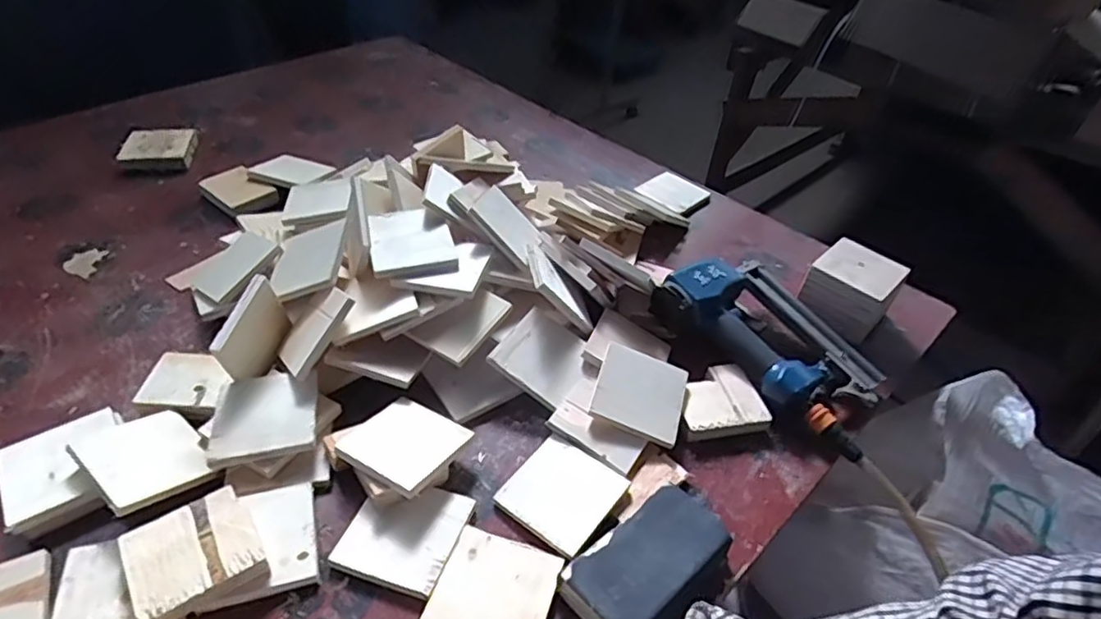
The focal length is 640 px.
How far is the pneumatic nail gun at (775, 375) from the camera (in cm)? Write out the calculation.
Opposite edges: (652, 292), (863, 456)
Actual size: about 30.1 cm
Size in the image = sqrt((863 - 652)^2 + (456 - 292)^2) = 267 px
Distance from the camera = focal length * actual size / size in the image = 640 * 30.1 / 267 = 72.1 cm
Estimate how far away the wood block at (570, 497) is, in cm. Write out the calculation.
Opposite edges: (524, 462), (601, 523)
Actual size: about 8.9 cm
Size in the image = sqrt((601 - 524)^2 + (523 - 462)^2) = 98 px
Distance from the camera = focal length * actual size / size in the image = 640 * 8.9 / 98 = 58.1 cm
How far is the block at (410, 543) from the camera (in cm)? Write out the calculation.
Opposite edges: (436, 488), (382, 586)
Actual size: about 9.6 cm
Size in the image = sqrt((436 - 382)^2 + (586 - 488)^2) = 112 px
Distance from the camera = focal length * actual size / size in the image = 640 * 9.6 / 112 = 54.9 cm
